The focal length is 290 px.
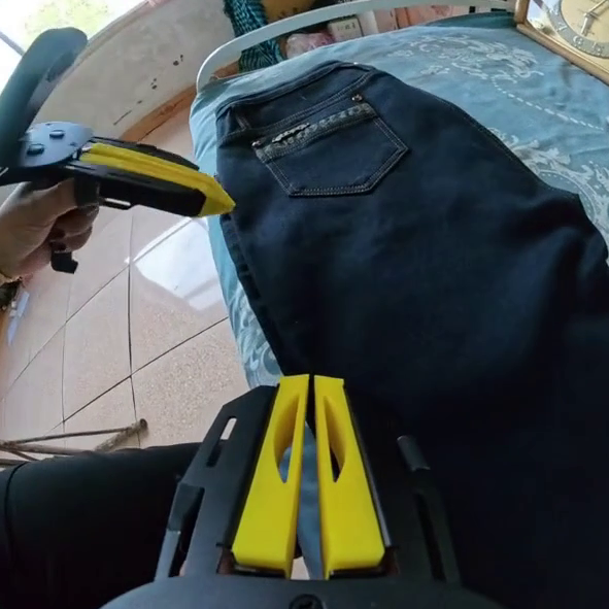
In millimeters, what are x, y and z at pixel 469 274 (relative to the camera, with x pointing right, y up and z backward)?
(124, 29, -205)

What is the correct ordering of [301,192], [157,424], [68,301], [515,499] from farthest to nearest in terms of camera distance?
[68,301]
[157,424]
[301,192]
[515,499]

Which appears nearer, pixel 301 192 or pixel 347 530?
pixel 347 530

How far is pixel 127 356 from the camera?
1047 millimetres

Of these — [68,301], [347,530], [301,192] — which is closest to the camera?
[347,530]

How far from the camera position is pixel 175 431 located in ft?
2.642

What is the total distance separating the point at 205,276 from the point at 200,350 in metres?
0.295

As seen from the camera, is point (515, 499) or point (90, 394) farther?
point (90, 394)

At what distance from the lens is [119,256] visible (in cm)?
143.9

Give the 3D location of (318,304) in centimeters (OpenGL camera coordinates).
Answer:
(1.1, 0.0, -22.7)

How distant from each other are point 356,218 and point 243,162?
0.171 m

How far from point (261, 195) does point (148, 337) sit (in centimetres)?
94.9

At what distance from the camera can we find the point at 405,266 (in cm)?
22.4

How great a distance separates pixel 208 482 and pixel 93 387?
137.1cm

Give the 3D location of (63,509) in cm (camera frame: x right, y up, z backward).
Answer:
(-20.3, -14.8, -14.7)

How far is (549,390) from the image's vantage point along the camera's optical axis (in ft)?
0.492

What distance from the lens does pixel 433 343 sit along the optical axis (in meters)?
0.189

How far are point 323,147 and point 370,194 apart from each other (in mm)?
98

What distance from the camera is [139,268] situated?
4.222 ft

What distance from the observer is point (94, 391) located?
3.430 ft

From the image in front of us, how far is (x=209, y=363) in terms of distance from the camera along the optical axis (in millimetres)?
871

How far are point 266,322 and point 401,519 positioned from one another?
0.189 m

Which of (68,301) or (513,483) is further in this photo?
(68,301)
